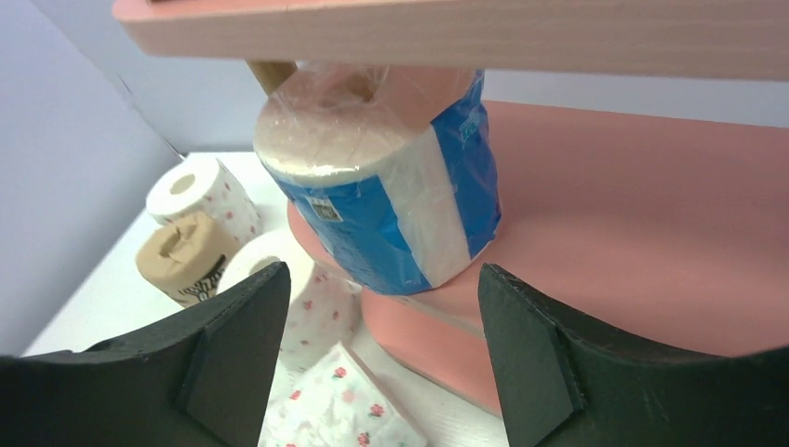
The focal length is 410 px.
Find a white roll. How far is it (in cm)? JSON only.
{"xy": [198, 186], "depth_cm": 53.3}
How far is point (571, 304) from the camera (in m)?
0.198
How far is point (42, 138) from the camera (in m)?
0.654
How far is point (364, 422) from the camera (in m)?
0.290
